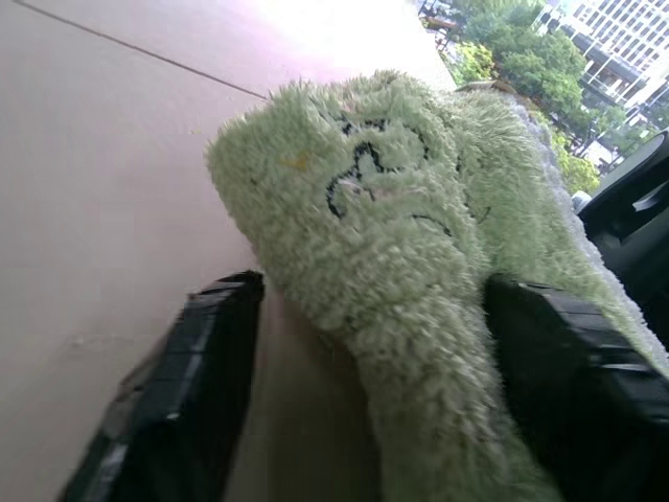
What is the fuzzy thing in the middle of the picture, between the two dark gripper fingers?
It is a fluffy pale green cloth with dark stitched lines on it.
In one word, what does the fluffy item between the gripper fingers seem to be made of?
Fabric
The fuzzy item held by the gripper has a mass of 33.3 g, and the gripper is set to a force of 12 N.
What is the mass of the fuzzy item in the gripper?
33.3 g
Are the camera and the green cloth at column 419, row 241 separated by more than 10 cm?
No.
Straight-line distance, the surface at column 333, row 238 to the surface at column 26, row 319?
6.7 cm.
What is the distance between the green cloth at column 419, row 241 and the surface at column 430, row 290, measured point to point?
1.0 cm.
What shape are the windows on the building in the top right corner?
Roughly rectangular
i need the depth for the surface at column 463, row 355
7.1 cm.
